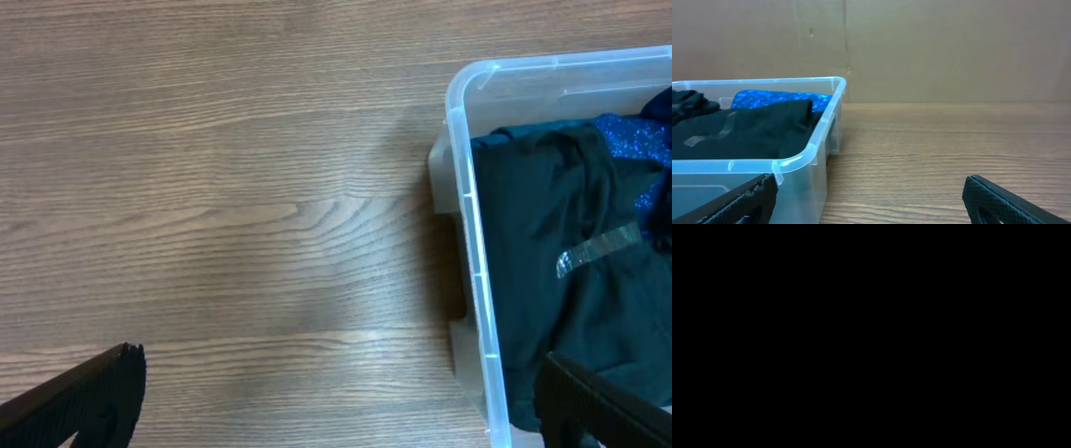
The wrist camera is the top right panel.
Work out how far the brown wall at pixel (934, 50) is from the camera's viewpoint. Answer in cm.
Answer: approximately 56.9 centimetres
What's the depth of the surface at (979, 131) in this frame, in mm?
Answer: approximately 467 millimetres
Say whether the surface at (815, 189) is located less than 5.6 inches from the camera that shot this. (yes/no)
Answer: no
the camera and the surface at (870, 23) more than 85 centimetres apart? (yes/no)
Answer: no
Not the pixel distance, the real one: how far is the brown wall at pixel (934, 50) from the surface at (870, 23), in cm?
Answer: approximately 19.3 centimetres
